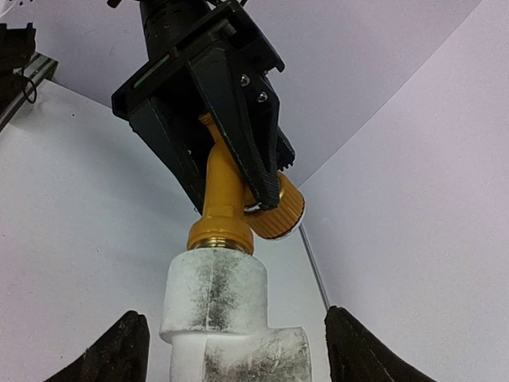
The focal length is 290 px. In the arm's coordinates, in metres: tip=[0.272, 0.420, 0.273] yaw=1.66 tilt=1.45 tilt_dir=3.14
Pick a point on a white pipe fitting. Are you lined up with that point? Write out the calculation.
White pipe fitting: at (219, 335)
Where the gripper would land, going straight down: (241, 325)
Error right in the image: about -0.012 m
Error up in the image: about -0.009 m
Image right, in the arm's axes = (cos(yaw), sin(yaw)) = (cos(1.66), sin(1.66)) = (-0.089, 0.996)
Image up, in the arm's axes = (-sin(yaw), cos(yaw)) = (-0.996, -0.089)
Move = error right * image right + error up * image up = -0.012 * (-0.089, 0.996) + (-0.009) * (-0.996, -0.089) = (0.010, -0.011) m
New position = tip + move = (0.272, 0.420) + (0.010, -0.011) = (0.282, 0.409) m
Distance to move = sqrt(0.010^2 + (-0.011)^2) = 0.015 m
Lined up (within 0.02 m)? 0.015 < 0.02, so yes
